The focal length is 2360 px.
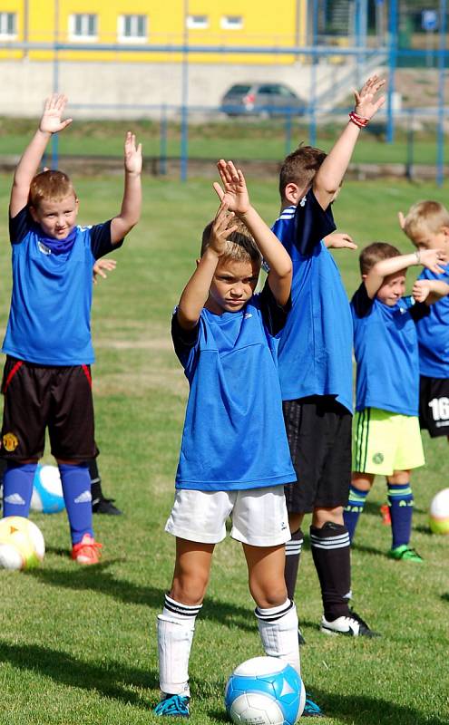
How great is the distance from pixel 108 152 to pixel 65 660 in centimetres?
5705

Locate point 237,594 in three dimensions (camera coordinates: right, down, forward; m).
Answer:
(0.06, 1.17, 11.98)

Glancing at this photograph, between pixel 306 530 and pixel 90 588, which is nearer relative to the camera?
pixel 90 588

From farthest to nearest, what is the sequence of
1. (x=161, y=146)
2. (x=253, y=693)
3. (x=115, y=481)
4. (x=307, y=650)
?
(x=161, y=146), (x=115, y=481), (x=307, y=650), (x=253, y=693)

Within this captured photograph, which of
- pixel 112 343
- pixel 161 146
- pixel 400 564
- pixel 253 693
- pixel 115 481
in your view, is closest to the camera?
pixel 253 693

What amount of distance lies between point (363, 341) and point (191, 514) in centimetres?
487

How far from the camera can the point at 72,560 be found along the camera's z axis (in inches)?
508

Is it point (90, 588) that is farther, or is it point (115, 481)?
point (115, 481)

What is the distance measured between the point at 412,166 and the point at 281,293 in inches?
2049

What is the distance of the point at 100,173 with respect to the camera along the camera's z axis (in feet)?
191

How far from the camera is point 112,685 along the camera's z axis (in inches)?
360

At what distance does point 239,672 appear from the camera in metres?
8.36

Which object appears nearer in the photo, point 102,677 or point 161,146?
point 102,677

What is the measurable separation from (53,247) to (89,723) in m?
4.55

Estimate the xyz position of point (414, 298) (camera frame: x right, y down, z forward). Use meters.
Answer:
(1.04, -0.35, 12.98)

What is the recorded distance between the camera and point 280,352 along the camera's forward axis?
10.0 meters

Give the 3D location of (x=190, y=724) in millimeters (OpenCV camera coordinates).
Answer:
(-116, 1254, 8180)

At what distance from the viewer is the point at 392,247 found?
41.0ft

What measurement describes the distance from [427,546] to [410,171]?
46.0m

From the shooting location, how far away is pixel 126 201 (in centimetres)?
1212

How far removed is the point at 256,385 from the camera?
27.7 ft

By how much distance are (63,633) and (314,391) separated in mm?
1623

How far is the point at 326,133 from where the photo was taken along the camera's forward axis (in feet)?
238
